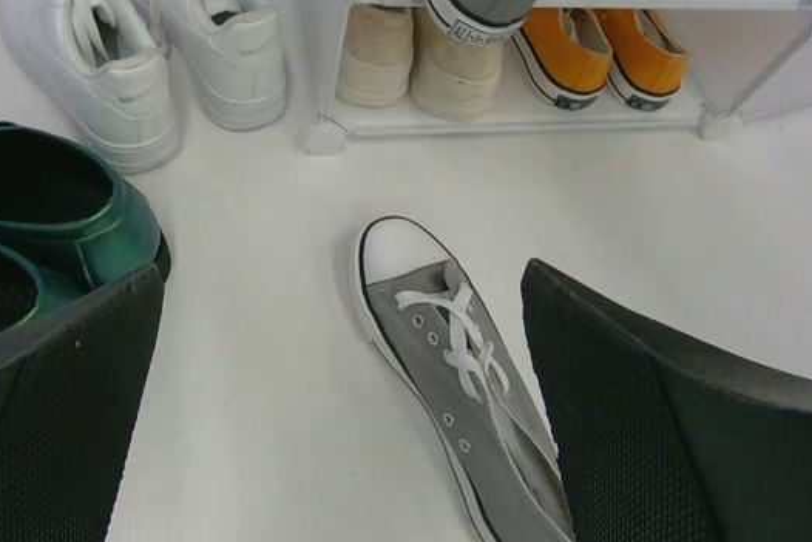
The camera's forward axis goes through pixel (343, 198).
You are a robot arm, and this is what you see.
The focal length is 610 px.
- Can you work out the 3D position of the green shoe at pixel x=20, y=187 relative to the camera? Please use x right, y down, z forward and give the numbers in cm.
= (-22.0, -0.8, 40.8)
